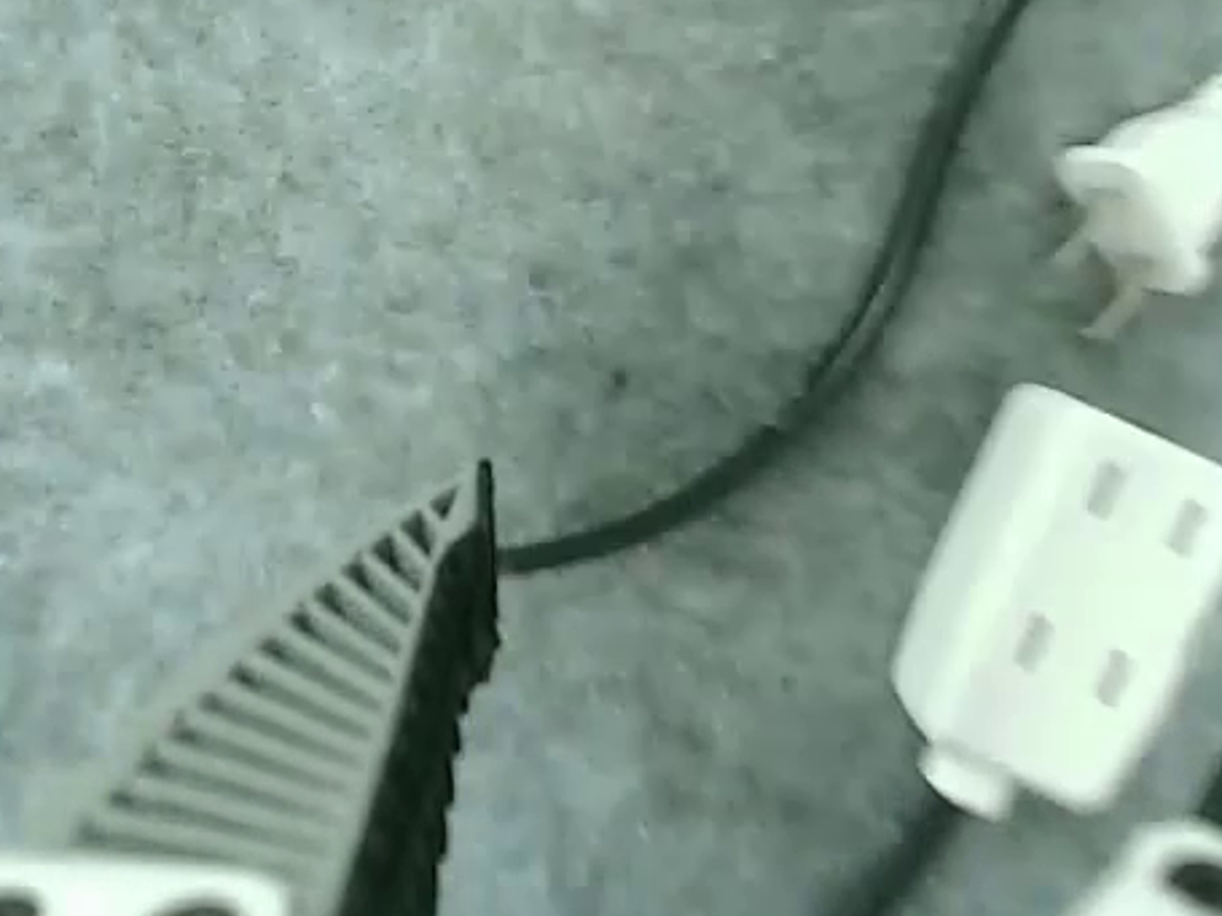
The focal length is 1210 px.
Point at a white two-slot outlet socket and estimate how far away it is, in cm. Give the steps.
Location: (1075, 594)
Edges: (969, 812), (1146, 432)
Size in pixels = √((1146 − 969)² + (812 − 432)²) = 419 px
Real size ≈ 5.6 cm
Depth = focal length × real size / size in pixels = 1210 × 5.6 / 419 = 16.2 cm
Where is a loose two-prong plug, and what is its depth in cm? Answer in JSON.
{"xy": [1164, 192], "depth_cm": 16.7}
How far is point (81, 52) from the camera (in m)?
0.160
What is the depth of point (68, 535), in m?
0.159
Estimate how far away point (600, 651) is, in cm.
16.8
